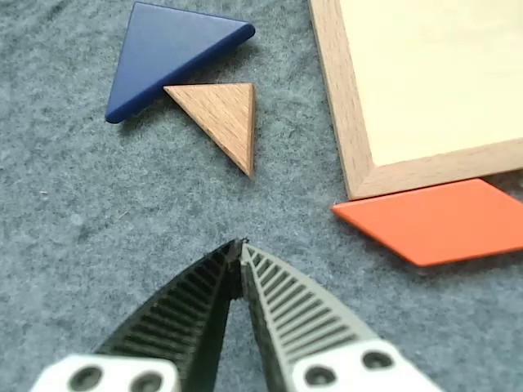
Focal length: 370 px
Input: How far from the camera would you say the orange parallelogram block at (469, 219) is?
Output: about 11.8 cm
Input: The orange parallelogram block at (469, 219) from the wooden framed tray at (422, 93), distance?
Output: about 4.5 cm
